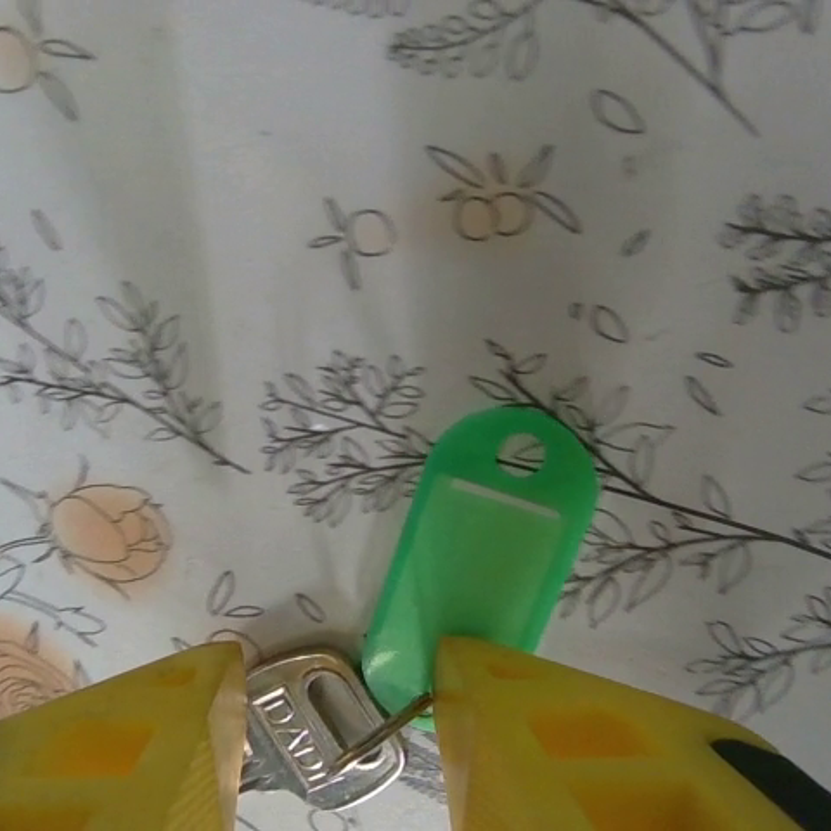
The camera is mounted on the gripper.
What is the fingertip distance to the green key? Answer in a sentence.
Right now, the green key is 0.027 m from the gripper tips.
